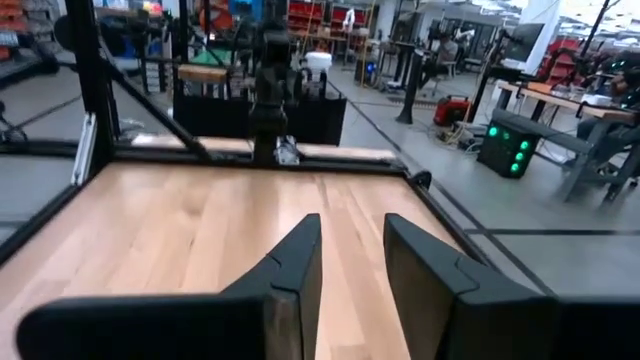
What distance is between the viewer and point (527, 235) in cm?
246.5

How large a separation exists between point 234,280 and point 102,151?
479 millimetres

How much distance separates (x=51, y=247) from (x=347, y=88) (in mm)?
5753

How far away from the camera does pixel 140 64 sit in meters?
1.897

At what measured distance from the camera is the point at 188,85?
1865 mm

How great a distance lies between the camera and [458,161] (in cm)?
378.9

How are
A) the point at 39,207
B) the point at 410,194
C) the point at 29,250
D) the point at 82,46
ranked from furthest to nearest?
1. the point at 410,194
2. the point at 82,46
3. the point at 39,207
4. the point at 29,250

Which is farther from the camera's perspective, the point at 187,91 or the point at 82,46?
the point at 187,91

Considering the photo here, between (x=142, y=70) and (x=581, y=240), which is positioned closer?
(x=142, y=70)

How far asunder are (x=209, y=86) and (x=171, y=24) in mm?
877

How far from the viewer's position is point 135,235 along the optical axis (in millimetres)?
520

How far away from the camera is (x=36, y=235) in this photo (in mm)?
487

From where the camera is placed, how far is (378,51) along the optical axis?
5.577 meters

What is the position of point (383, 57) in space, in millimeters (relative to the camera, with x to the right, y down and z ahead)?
(1142, -2147, 5627)

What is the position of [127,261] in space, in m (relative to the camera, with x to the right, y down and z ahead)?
(-0.277, 0.117, 0.466)

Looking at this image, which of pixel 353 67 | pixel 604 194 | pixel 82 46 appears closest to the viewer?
pixel 82 46

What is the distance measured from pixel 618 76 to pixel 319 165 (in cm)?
374.6

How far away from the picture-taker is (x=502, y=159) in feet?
11.599

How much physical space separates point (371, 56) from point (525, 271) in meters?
4.591

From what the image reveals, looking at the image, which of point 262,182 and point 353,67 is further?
point 353,67

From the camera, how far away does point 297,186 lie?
0.746 m

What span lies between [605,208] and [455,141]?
1.729 meters

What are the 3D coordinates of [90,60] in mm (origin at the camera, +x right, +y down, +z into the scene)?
(-443, -234, 623)
